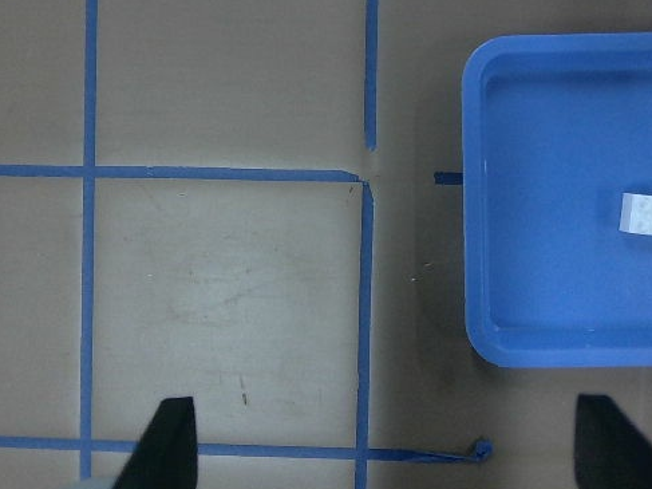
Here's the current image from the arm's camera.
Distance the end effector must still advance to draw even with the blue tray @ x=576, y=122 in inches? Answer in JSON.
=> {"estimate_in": 14.9}
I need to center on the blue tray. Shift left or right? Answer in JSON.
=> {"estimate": "right"}
